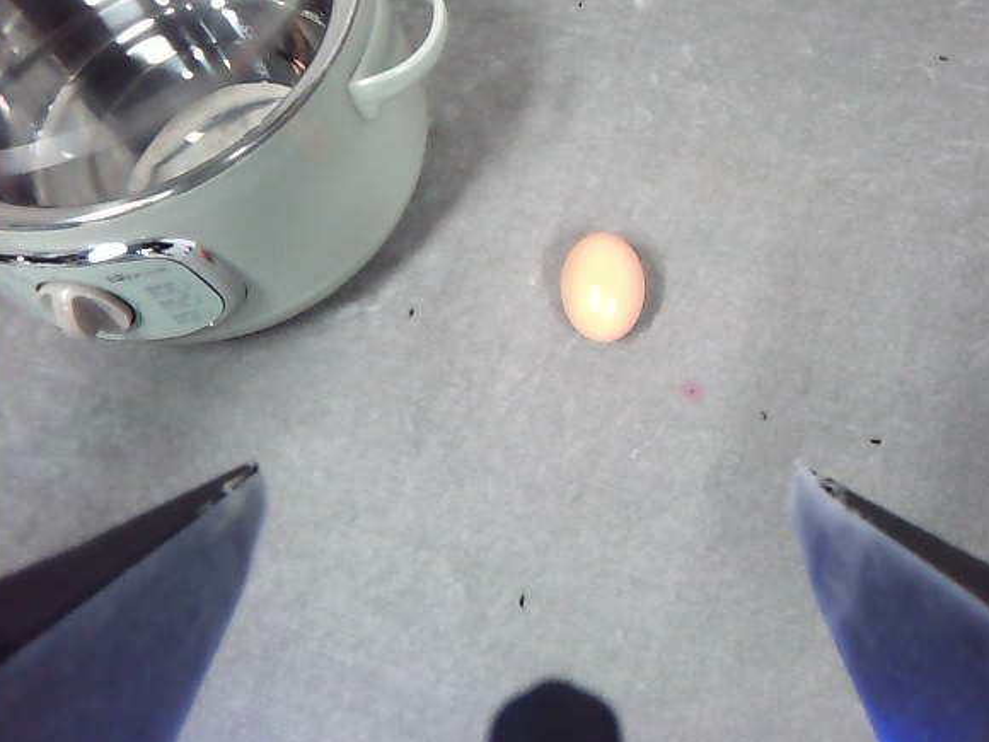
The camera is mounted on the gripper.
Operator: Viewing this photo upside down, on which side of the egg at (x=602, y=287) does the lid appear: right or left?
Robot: right
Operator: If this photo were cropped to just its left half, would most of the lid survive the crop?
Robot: yes
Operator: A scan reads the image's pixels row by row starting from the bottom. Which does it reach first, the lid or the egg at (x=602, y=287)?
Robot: the egg
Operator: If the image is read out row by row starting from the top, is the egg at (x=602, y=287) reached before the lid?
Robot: no
